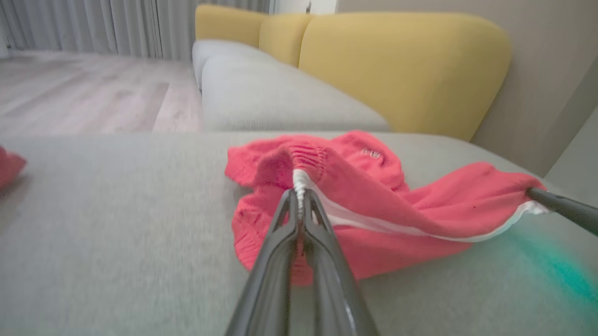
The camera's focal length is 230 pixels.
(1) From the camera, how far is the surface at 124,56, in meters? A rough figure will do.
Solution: 2.70 m.
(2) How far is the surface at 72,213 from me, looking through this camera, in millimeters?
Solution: 178 mm.
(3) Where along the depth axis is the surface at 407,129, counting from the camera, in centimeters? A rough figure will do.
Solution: 77 cm.
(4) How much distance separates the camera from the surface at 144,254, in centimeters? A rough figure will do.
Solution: 16 cm.
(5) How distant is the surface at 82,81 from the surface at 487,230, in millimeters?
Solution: 2467 mm.
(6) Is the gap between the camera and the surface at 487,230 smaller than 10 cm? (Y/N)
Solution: N.
